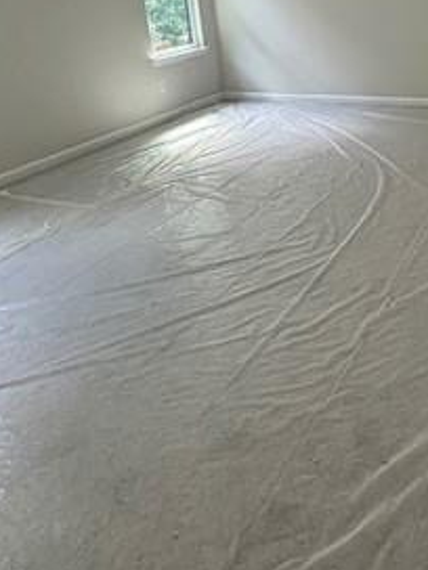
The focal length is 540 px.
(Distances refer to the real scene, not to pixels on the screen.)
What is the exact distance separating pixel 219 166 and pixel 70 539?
112 inches

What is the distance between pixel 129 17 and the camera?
4664 mm

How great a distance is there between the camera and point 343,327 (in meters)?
2.12

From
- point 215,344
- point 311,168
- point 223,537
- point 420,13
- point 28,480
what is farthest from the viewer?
point 420,13

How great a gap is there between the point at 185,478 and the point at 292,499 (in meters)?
0.32

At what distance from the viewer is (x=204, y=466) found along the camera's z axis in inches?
66.7

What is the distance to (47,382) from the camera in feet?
7.07

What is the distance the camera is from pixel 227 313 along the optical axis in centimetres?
234

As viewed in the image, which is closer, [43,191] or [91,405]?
[91,405]

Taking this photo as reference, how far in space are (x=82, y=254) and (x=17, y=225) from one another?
725mm

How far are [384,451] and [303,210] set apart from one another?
1.75 m

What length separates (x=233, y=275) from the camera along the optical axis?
2.59 m

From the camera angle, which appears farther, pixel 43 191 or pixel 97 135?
pixel 97 135

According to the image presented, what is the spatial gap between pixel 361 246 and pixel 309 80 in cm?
326

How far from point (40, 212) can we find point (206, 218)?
3.75ft

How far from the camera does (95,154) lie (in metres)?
4.59

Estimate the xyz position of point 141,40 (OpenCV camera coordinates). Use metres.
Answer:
(-0.65, -2.26, 4.84)

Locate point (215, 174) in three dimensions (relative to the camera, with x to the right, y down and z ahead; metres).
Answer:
(0.03, -0.80, 3.80)

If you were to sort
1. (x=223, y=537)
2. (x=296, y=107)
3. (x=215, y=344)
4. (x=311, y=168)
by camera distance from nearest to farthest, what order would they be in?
(x=223, y=537)
(x=215, y=344)
(x=311, y=168)
(x=296, y=107)

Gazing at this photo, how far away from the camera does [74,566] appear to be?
1513 millimetres

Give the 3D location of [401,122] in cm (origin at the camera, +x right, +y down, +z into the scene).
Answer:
(165, -144, 440)

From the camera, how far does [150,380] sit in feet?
6.78

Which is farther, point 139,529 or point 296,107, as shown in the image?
point 296,107
